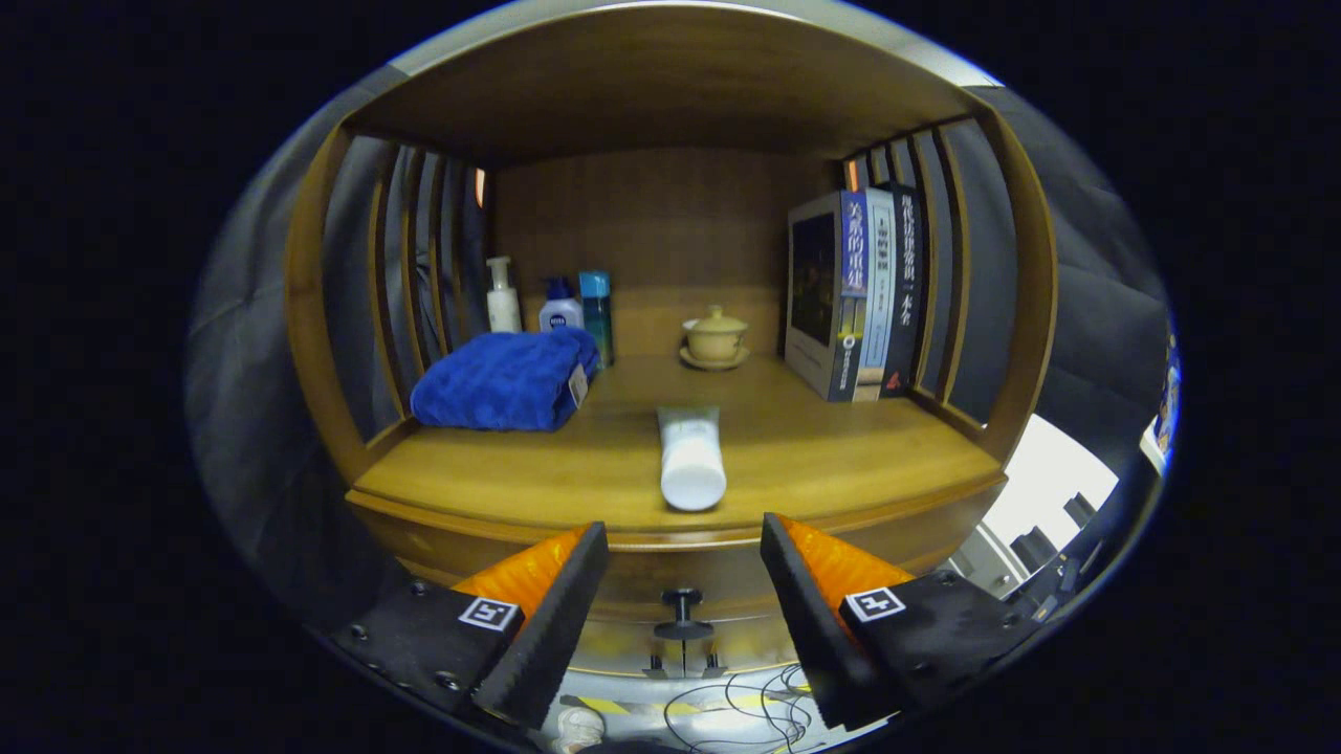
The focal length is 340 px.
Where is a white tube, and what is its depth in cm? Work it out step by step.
Location: (691, 459)
Edge pixels: (661, 460), (722, 457)
Apparent span = √((722 - 661)² + (460 - 457)²) = 61 px
Physical span ≈ 3.7 cm
Distance from the camera = focal length × physical span / apparent span = 340 × 3.7 / 61 = 20.6 cm
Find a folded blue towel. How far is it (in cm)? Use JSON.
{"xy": [503, 381], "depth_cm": 29.8}
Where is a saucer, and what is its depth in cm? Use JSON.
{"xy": [716, 364], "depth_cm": 45.8}
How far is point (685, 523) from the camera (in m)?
0.198
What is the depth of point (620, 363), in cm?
51.1
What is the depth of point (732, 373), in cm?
45.9
